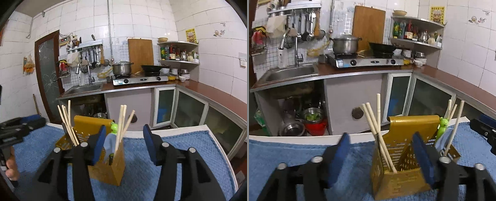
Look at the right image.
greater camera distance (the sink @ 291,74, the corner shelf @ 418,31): the corner shelf
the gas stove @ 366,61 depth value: 107.6 cm
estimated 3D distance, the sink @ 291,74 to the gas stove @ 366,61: 65.6 cm
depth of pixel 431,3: 135.8 cm
